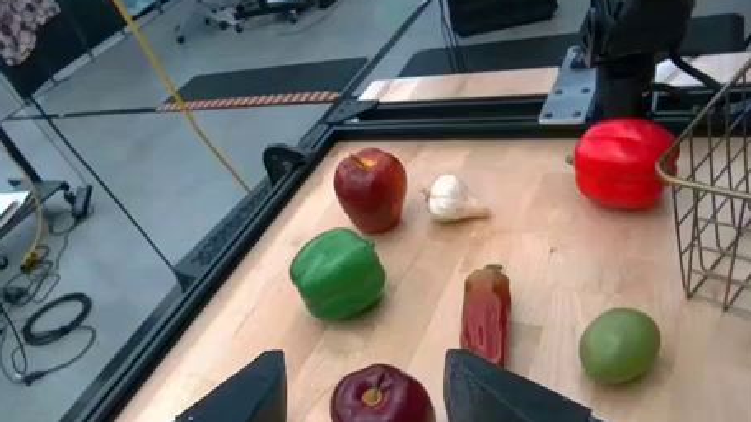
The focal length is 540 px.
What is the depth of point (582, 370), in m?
0.41
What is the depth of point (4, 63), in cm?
439.1
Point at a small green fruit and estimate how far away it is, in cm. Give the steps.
Location: (620, 342)
Edges: (620, 309), (620, 383)
Size in the image = 383 - 309 = 74 px
Physical size ~ 5.2 cm
Depth = focal length * physical size / size in the image = 540 * 5.2 / 74 = 37.9 cm
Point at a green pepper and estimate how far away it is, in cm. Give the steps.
Location: (335, 269)
Edges: (318, 235), (356, 312)
Size in the image = sqrt((356 - 318)**2 + (312 - 235)**2) = 86 px
Physical size ~ 8.0 cm
Depth = focal length * physical size / size in the image = 540 * 8.0 / 86 = 50.2 cm
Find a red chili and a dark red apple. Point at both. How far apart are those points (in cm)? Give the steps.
Red chili: pixel (485, 309), depth ~ 43.6 cm
Dark red apple: pixel (382, 411), depth ~ 34.7 cm
Offset in the image plane ~ 11.4 cm
Depth offset = 43.6 - 34.7 = 8.9 cm
Distance = sqrt(offset in the image plane**2 + depth offset**2) = sqrt(11.4**2 + 8.9**2) = 14.5 cm
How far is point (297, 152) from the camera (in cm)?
74.6
